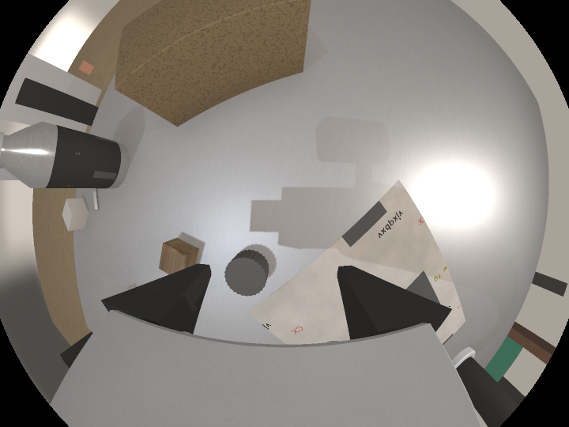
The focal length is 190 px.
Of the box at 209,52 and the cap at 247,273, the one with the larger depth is the cap.
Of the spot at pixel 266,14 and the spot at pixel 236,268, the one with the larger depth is the spot at pixel 236,268.
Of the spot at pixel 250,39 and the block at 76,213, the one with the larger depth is the block at 76,213.
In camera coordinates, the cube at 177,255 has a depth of 15 cm.
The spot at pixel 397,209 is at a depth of 17 cm.
